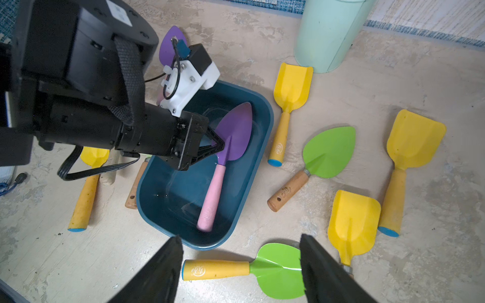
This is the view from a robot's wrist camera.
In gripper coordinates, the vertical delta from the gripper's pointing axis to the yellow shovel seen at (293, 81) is 4.8 centimetres up.
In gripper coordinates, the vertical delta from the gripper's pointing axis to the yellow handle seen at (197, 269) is 17.8 centimetres down.
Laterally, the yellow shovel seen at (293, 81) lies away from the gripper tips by 11.2 centimetres to the right.
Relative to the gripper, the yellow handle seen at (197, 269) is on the left.
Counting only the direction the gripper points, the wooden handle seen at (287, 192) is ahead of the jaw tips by 16.0 centimetres.
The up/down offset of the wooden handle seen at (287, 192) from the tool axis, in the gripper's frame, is 9.5 centimetres down.
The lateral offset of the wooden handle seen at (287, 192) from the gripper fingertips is 7.6 centimetres to the right.
